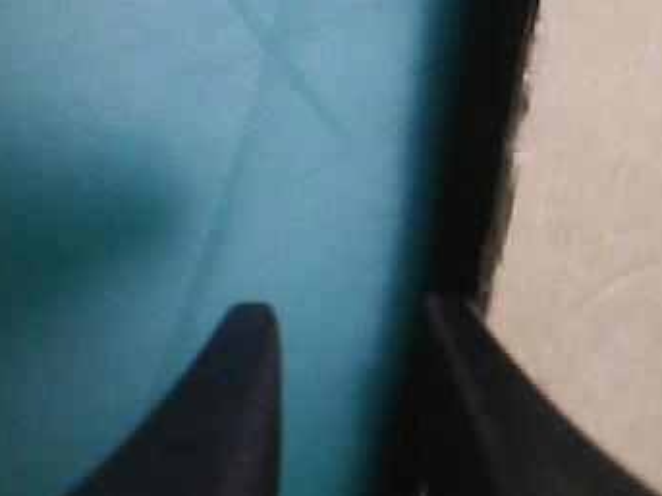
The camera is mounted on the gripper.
In this image, pixel (529,275) is behind pixel (87,359) by roughly 3.6 centimeters.
In this image, pixel (14,24) is behind pixel (477,475) by roughly 5.8 centimeters.
The camera is separated from pixel (45,359) by 15.7 centimeters.
The distance separating pixel (45,359) and pixel (157,91) is roughly 4.6 centimeters.
Pixel (157,91) has a depth from the camera of 15.4 centimeters.
The depth of pixel (80,282) is 15.6 centimeters.
Taking depth into account, pixel (80,282) and pixel (87,359) are 1.3 centimeters apart.
